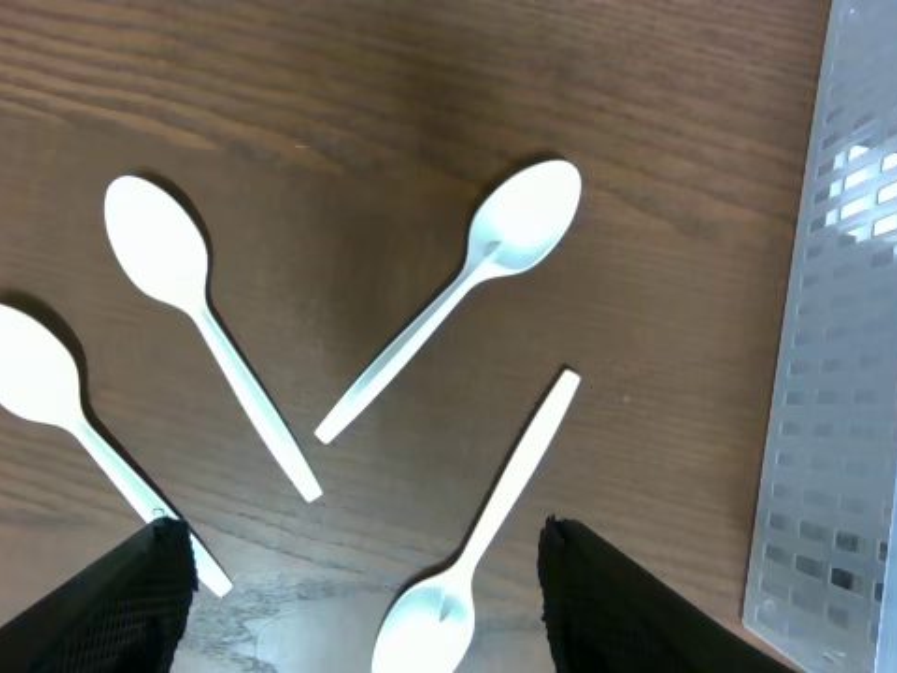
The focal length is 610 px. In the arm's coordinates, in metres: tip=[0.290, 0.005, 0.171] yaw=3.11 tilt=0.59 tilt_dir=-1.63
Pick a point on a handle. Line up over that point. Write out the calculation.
Handle: pixel (249, 391)
Spot straight below the gripper: (348, 465)
Gap right in the image ≈ -0.046 m
Gap up in the image ≈ 0.033 m
Image right, in the arm's axes = (cos(yaw), sin(yaw)) = (cos(3.11), sin(3.11)) = (-1.000, 0.032)
Image up, in the arm's axes = (-sin(yaw), cos(yaw)) = (-0.032, -1.000)
Move = gap right × image right + gap up × image up = -0.046 × (-1.000, 0.032) + 0.033 × (-0.032, -1.000) = (0.045, -0.034) m
Target = tip + move = (0.290, 0.005) + (0.045, -0.034) = (0.335, -0.029) m
Length of the move = √(0.045² + (-0.034)²) = 0.056 m
Lined up already (within 0.02 m)? 0.056 ≥ 0.02, so no
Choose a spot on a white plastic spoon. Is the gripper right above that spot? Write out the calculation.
White plastic spoon: pixel (157, 243)
Spot straight below the gripper: (348, 465)
Gap right in the image ≈ -0.088 m
Gap up in the image ≈ 0.098 m
Image right, in the arm's axes = (cos(yaw), sin(yaw)) = (cos(3.11), sin(3.11)) = (-1.000, 0.032)
Image up, in the arm's axes = (-sin(yaw), cos(yaw)) = (-0.032, -1.000)
Move = gap right × image right + gap up × image up = -0.088 × (-1.000, 0.032) + 0.098 × (-0.032, -1.000) = (0.085, -0.101) m
Target = tip + move = (0.290, 0.005) + (0.085, -0.101) = (0.375, -0.096) m
Length of the move = √(0.085² + (-0.101)²) = 0.132 m
Lined up (within 0.02 m)? 0.132 ≥ 0.02, so no
